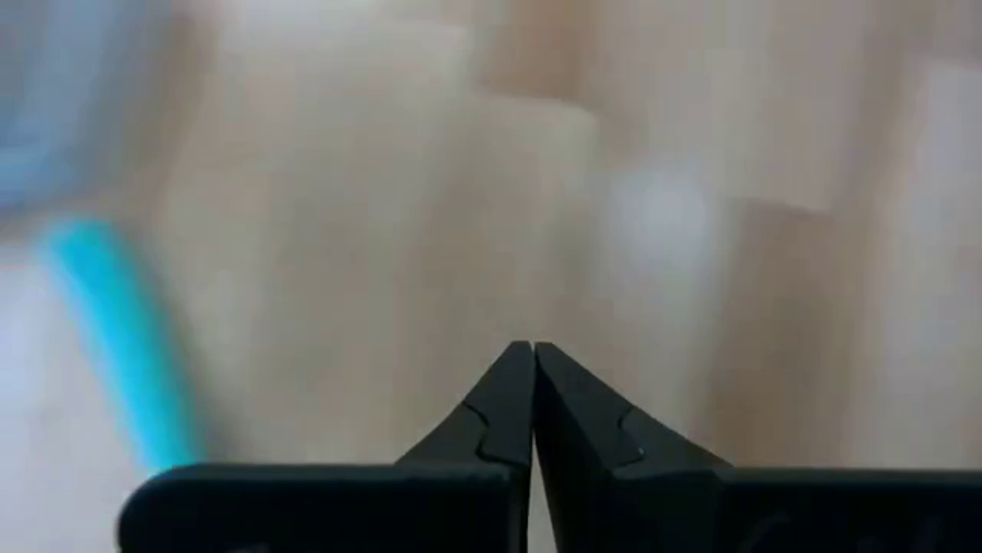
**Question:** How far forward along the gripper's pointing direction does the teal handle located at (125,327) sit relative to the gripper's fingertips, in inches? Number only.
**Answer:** 1.7

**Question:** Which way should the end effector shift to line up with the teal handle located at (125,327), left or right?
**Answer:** left

